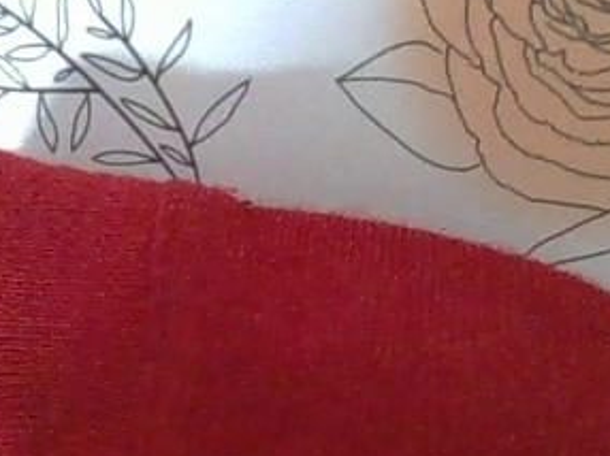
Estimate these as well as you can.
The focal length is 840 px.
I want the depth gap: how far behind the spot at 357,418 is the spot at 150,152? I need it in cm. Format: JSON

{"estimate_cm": 2.1}

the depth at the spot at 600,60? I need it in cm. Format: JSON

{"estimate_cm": 7.8}

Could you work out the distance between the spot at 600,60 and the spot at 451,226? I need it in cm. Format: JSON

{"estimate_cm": 1.9}

